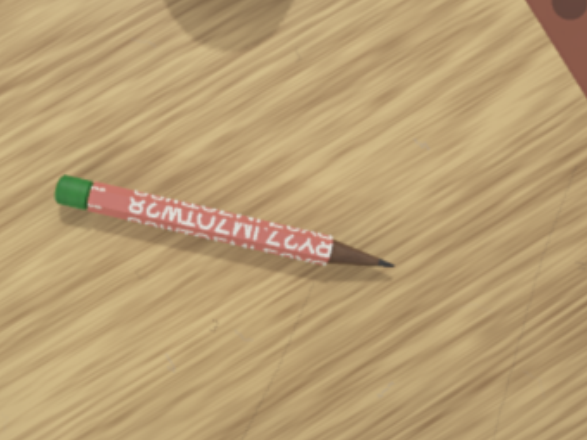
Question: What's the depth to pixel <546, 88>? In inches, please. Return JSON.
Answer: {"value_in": 8.7}

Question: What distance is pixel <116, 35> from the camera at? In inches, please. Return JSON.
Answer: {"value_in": 8.1}

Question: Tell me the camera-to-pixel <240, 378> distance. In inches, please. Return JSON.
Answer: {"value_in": 8.3}

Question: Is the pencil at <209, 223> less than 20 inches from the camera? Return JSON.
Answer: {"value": true}

